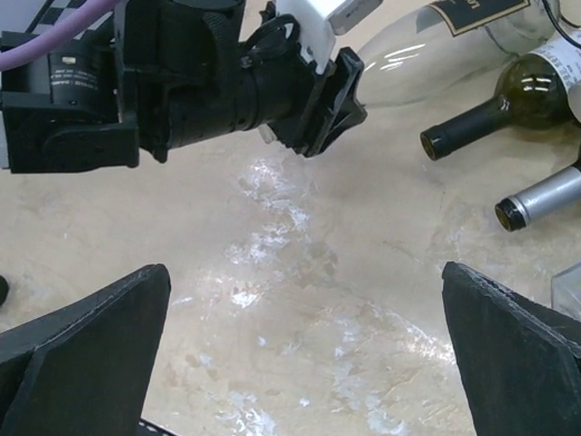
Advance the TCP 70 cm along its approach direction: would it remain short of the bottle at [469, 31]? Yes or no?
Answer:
no
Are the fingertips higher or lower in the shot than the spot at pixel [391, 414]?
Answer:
higher
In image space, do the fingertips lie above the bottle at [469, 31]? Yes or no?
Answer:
no
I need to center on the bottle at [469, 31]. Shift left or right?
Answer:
right
